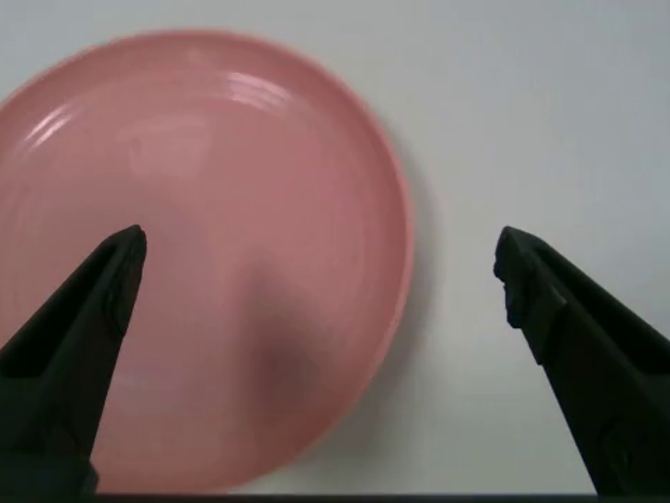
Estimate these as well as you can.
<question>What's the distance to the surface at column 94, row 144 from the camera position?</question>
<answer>17.4 cm</answer>
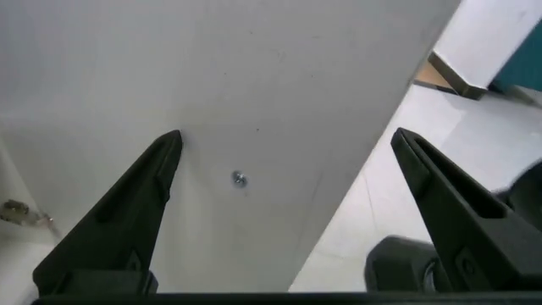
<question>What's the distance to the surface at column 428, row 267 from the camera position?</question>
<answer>24.0 cm</answer>
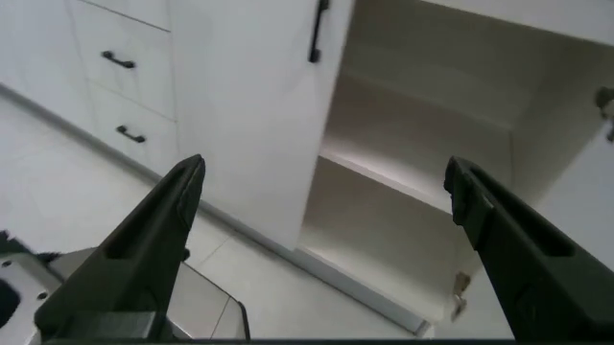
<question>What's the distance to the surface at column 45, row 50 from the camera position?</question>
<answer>96.9 cm</answer>
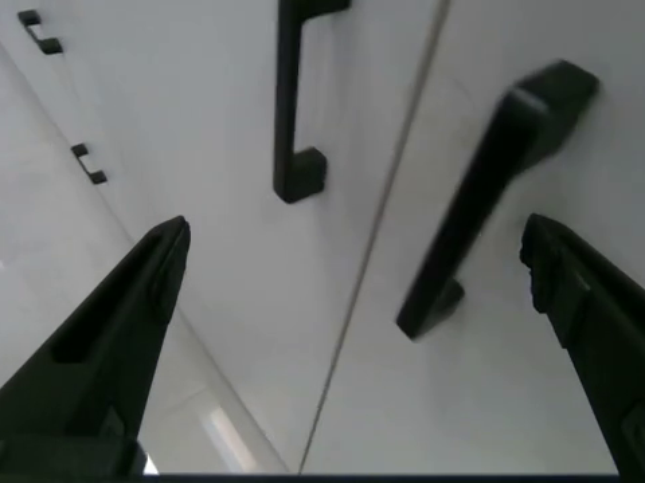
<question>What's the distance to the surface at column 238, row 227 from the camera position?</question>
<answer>32.1 cm</answer>
